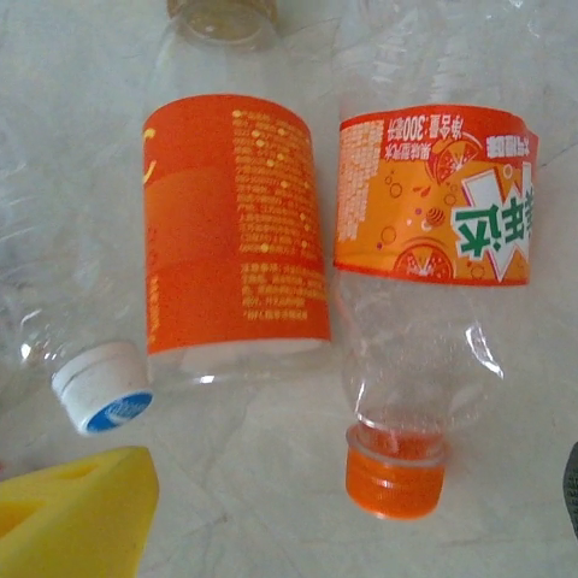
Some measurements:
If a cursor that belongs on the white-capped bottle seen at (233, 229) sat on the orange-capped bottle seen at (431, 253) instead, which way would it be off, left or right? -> right
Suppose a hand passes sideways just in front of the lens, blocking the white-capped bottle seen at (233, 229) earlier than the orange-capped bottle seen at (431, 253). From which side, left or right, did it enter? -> left
